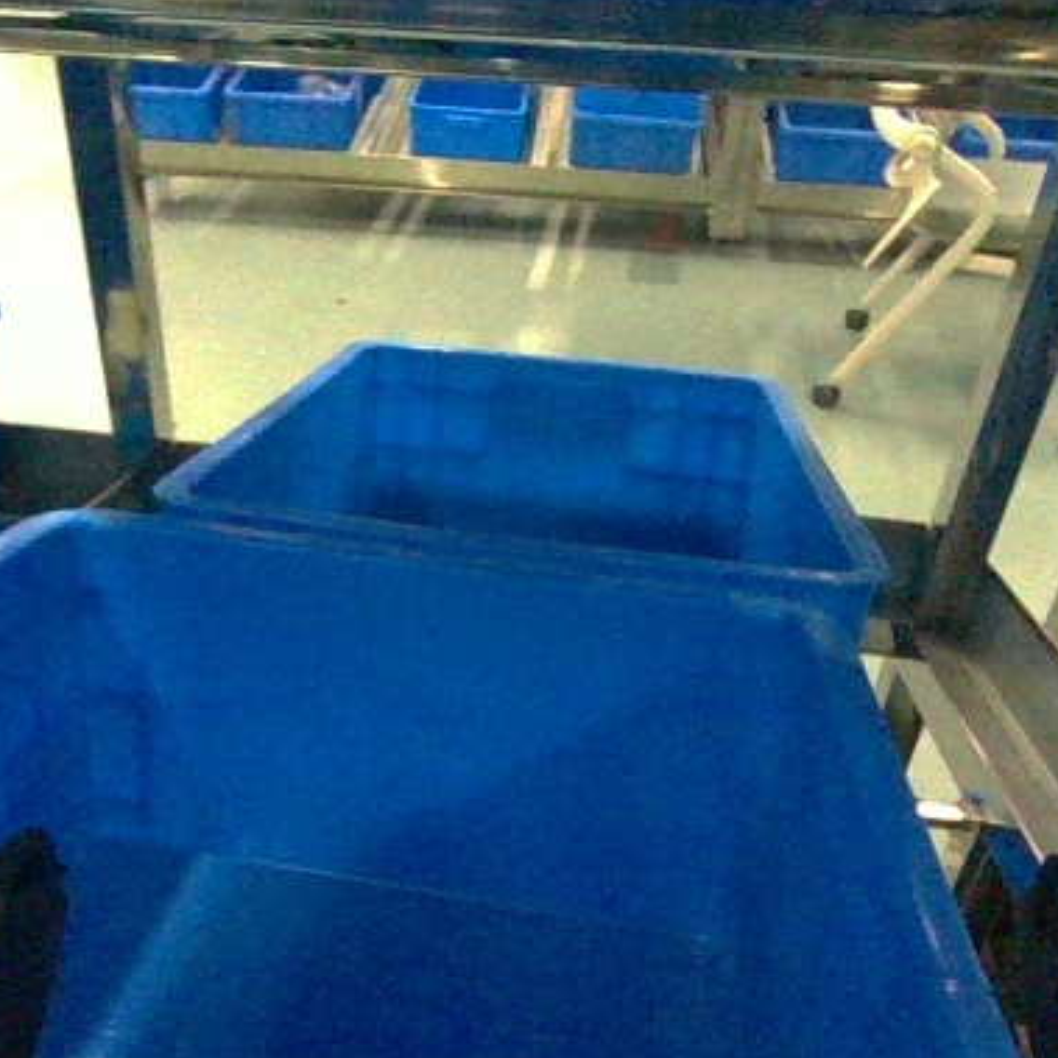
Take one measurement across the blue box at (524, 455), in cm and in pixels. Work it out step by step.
True size ≈ 34.4 cm
Edge pixels: (266, 407), (856, 518)
Size in the image = √((856 - 266)² + (518 - 407)²) = 600 px
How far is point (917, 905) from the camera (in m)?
0.26
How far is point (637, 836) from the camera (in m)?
0.47
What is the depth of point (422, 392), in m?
0.87
